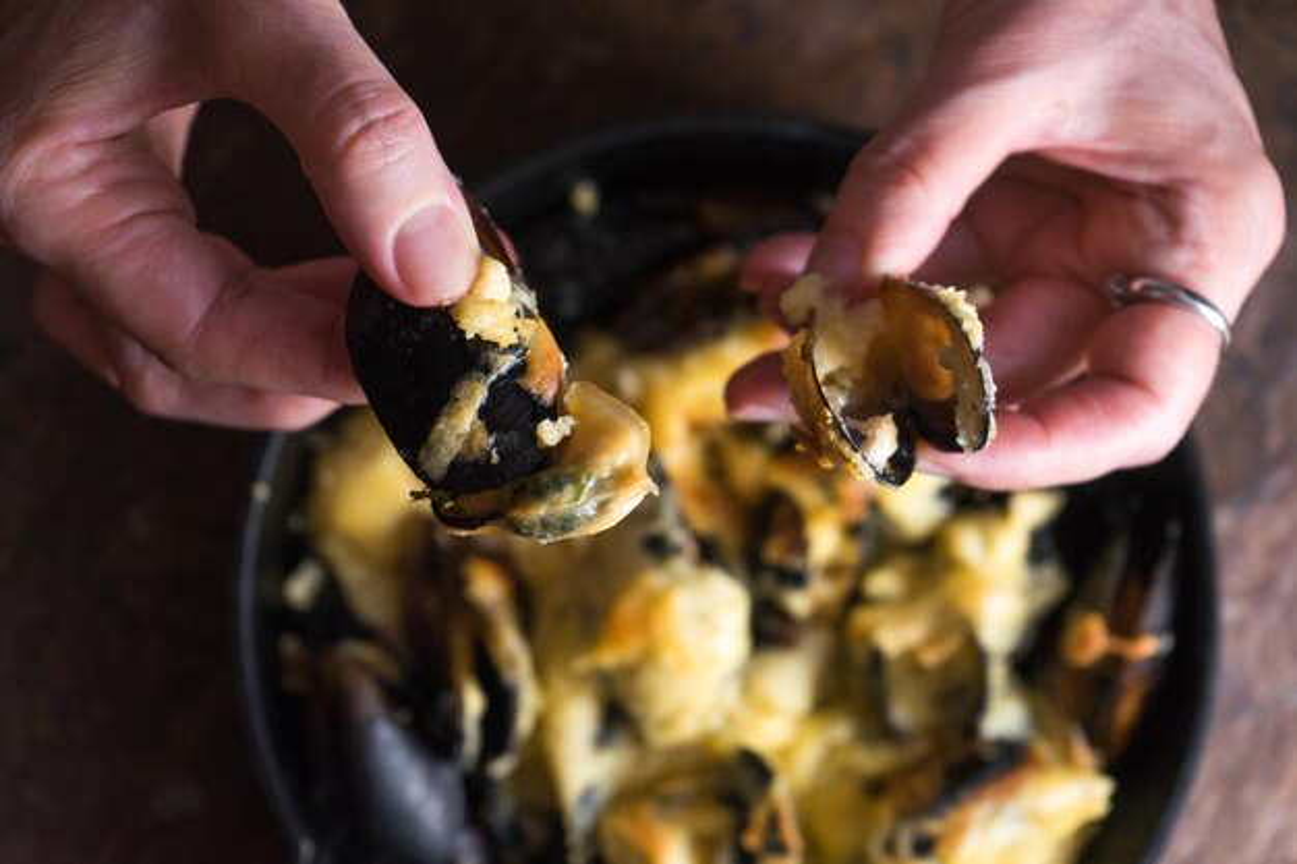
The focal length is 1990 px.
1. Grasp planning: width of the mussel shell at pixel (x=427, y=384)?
about 29 mm
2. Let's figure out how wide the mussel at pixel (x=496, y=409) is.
about 31 mm
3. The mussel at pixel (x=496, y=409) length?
about 54 mm
